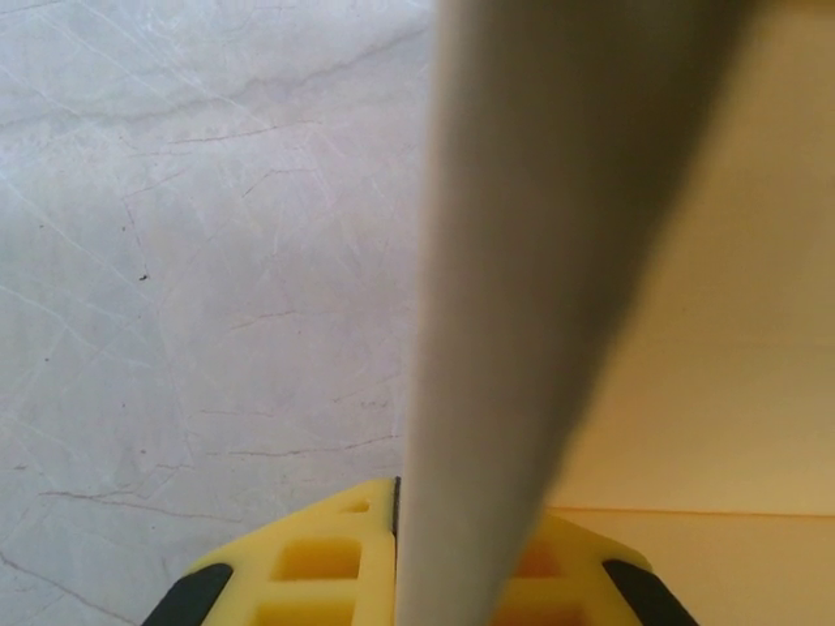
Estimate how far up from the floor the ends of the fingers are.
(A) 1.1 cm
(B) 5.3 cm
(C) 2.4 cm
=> (C)
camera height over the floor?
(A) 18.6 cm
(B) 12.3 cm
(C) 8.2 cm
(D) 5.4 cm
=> (B)
